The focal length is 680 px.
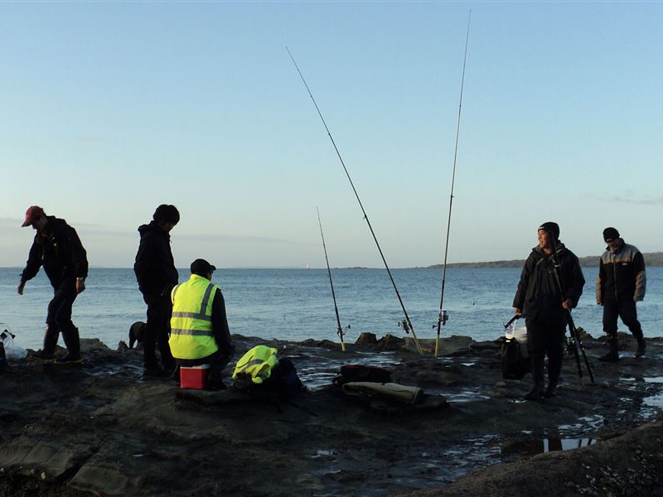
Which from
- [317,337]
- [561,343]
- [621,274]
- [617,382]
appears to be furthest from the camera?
[317,337]

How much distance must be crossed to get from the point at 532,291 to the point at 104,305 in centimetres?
3841

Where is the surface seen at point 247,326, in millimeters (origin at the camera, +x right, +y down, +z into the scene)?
(-3367, 3154, 27490)

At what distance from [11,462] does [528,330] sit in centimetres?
506

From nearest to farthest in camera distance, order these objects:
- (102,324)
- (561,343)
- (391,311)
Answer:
(561,343) → (102,324) → (391,311)

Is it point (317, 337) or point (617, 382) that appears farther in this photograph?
point (317, 337)

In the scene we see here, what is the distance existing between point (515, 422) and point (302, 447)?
2.21m

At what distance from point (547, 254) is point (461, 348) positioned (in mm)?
5419

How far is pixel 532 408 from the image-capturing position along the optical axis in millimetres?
6922

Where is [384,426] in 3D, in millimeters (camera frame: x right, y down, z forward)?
(490, 1650, 6267)

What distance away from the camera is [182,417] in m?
6.03

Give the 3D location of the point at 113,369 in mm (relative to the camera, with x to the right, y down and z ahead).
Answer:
(-2687, 1505, 8560)

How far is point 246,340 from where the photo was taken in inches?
516

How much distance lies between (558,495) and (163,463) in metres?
2.74

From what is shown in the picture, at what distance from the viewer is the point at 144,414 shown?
6.16m

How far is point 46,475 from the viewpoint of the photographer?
4957 mm

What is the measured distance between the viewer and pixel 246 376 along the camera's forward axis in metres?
6.49

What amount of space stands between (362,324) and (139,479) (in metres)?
23.5

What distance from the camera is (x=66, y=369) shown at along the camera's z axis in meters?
8.20

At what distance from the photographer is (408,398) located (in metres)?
6.58

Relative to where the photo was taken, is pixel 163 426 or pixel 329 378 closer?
pixel 163 426

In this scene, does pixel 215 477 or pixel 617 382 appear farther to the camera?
pixel 617 382

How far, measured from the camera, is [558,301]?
23.3ft
